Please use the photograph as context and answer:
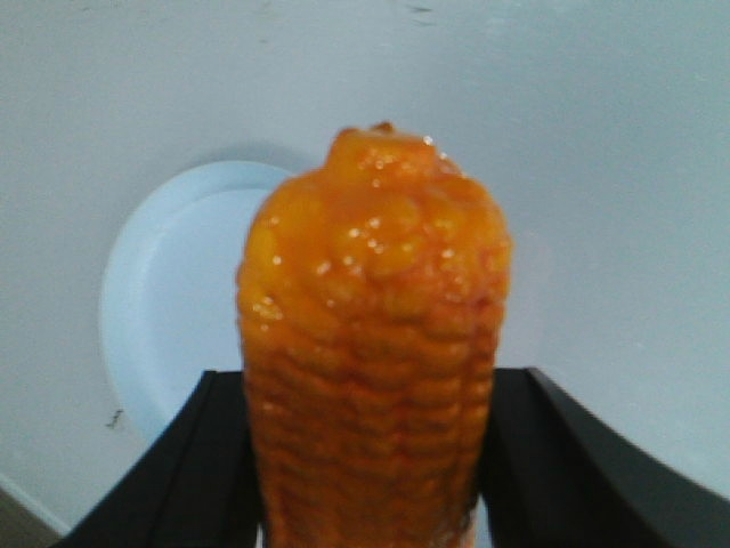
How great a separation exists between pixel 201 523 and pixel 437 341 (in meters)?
0.040

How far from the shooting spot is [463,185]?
8.9 centimetres

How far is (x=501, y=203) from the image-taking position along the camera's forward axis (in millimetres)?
279

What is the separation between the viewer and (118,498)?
7.7 centimetres

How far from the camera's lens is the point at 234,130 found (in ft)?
1.069

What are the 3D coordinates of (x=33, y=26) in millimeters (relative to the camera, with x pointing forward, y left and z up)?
(373, 216, 154)

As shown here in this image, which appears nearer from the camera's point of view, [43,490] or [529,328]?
[529,328]

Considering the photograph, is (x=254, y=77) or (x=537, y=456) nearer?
(x=537, y=456)

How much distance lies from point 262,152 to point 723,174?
228mm

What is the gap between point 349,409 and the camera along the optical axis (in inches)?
3.32

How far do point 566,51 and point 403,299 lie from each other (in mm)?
234

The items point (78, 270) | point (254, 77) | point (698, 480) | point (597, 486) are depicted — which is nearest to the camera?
point (597, 486)

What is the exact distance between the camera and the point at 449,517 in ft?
0.318

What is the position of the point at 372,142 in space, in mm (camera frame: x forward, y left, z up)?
(88, -2, 18)

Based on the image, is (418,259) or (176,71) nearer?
(418,259)

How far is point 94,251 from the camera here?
36.0 cm

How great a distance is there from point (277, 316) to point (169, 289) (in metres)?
0.277

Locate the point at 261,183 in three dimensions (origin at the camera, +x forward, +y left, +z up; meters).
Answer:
(0.319, 0.057, 0.044)

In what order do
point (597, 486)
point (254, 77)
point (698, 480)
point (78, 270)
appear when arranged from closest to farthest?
point (597, 486)
point (698, 480)
point (254, 77)
point (78, 270)

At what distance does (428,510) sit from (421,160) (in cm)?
5.7

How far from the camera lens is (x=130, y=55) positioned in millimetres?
349

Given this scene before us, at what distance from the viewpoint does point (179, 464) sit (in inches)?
3.32
